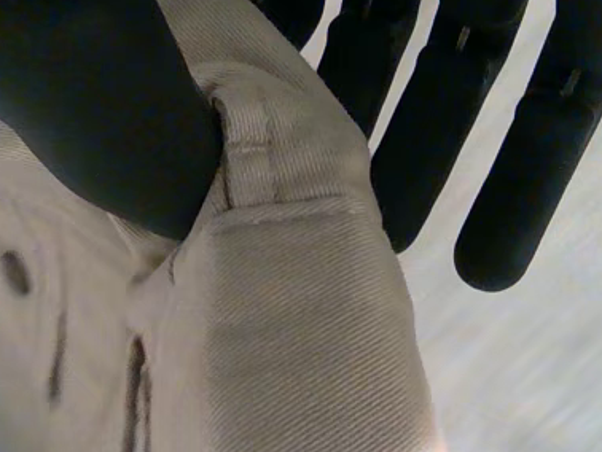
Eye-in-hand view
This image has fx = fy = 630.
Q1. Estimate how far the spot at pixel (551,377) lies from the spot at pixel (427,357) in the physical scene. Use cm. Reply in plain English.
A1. Best guess: 10.0 centimeters.

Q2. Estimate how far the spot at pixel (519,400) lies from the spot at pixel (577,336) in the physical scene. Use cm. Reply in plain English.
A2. Best guess: 6.9 centimeters.

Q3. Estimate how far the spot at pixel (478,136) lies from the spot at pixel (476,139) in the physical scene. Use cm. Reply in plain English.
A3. Best guess: 0.3 centimeters.

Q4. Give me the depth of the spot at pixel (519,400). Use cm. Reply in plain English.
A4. 50.3 centimeters or so.

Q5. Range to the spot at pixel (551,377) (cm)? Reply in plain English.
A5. 49.8 centimeters.

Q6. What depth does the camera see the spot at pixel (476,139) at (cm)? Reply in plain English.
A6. I'd say 53.7 centimeters.

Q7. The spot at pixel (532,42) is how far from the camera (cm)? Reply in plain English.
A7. About 52.8 centimeters from the camera.

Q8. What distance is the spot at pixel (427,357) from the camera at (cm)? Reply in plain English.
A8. 53.2 centimeters or so.

